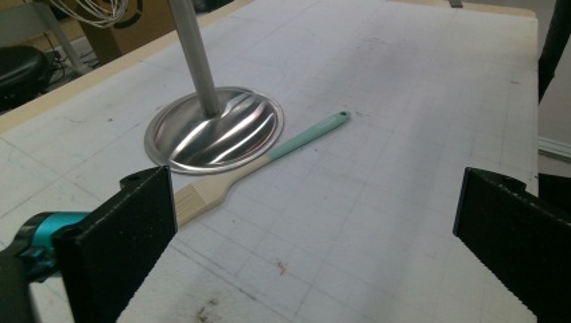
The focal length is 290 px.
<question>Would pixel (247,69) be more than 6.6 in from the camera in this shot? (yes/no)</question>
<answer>Yes.</answer>
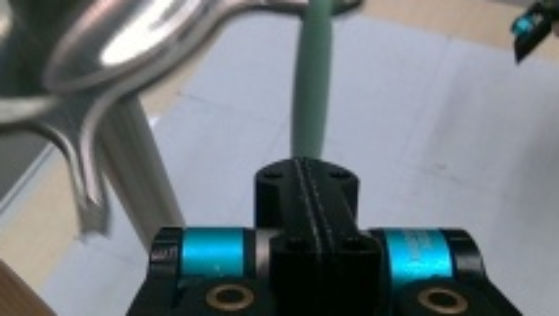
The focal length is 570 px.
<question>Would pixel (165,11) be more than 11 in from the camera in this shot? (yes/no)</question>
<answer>No.</answer>
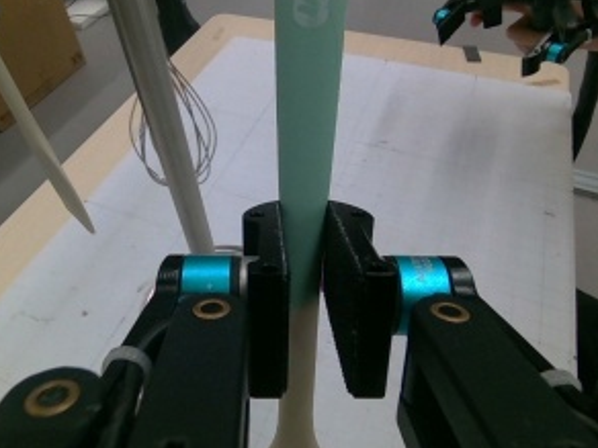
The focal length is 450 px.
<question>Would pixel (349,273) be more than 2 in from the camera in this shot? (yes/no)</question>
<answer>Yes.</answer>
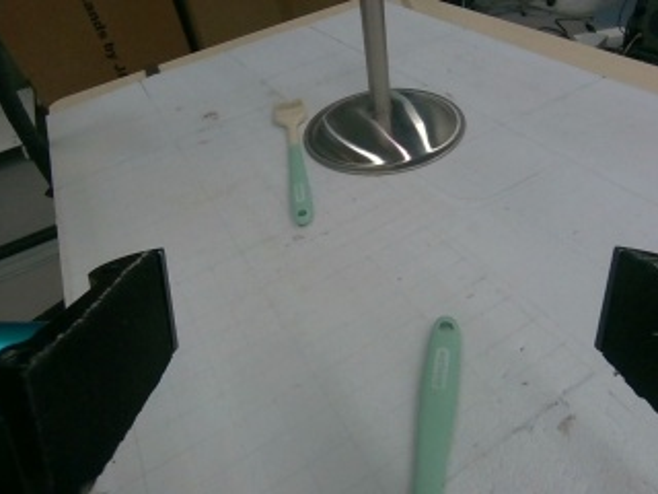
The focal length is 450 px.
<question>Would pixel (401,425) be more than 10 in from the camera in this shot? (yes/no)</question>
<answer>No.</answer>
